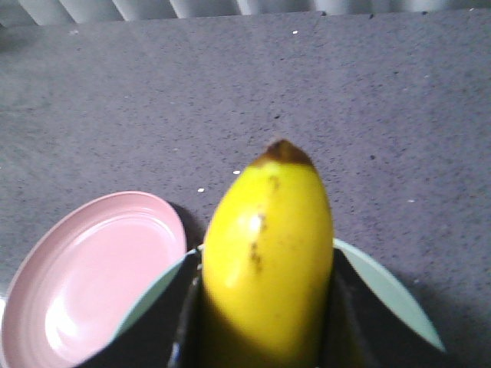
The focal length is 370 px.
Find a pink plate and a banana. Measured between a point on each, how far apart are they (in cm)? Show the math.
Pink plate: at (79, 281), depth ≈ 38.6 cm
Banana: at (268, 251), depth ≈ 8.5 cm
Gap across the image ≈ 19.9 cm
Depth gap = 38.6 - 8.5 = 30.1 cm
Straight-line distance = sqrt(gap across the image^2 + depth gap^2) = sqrt(19.9^2 + 30.1^2) = 36.1 cm
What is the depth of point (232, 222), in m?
0.09
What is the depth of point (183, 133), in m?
0.48
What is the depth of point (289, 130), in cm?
42.2
